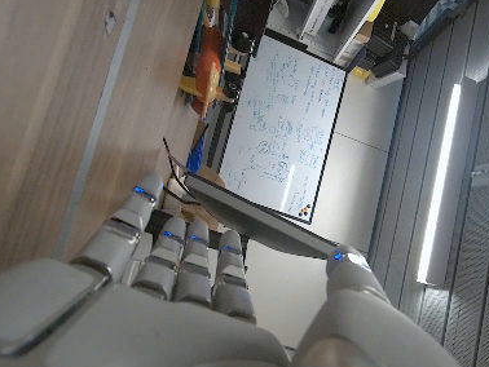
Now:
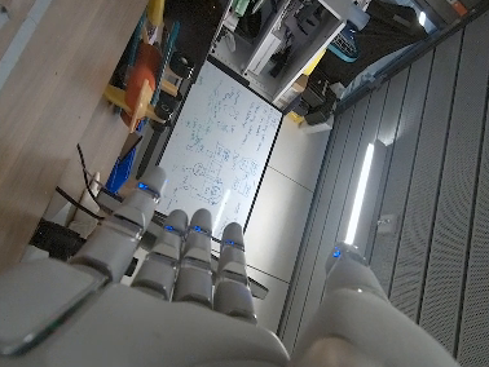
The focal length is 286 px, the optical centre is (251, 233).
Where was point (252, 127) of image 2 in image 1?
[314, 93]
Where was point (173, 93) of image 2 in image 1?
[237, 71]
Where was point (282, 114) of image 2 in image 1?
[346, 72]
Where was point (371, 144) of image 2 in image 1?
[458, 84]
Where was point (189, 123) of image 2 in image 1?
[250, 102]
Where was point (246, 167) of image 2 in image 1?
[311, 137]
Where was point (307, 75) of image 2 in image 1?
[371, 22]
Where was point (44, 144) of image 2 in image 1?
[142, 136]
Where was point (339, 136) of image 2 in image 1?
[415, 83]
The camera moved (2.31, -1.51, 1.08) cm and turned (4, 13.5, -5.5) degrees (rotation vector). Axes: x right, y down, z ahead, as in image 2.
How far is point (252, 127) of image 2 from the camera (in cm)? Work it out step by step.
In image 1: (314, 93)
Lens distortion: small, but non-square pixels can throw off triangulation
Depth ≈ 213.6 cm
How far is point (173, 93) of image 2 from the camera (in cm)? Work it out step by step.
In image 1: (237, 71)
Lens distortion: small, but non-square pixels can throw off triangulation
Depth ≈ 75.2 cm
